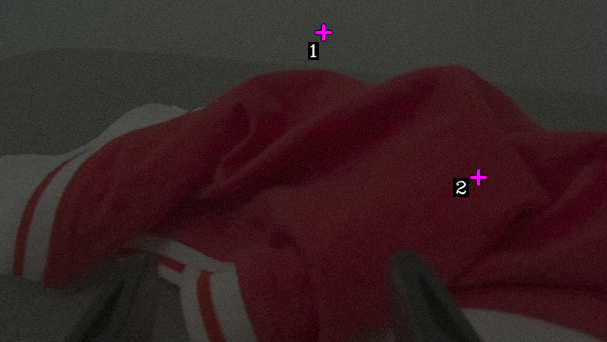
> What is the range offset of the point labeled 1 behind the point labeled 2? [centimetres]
Approximately 47.8 cm.
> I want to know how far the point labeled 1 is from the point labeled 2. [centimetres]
Approximately 49.9 cm.
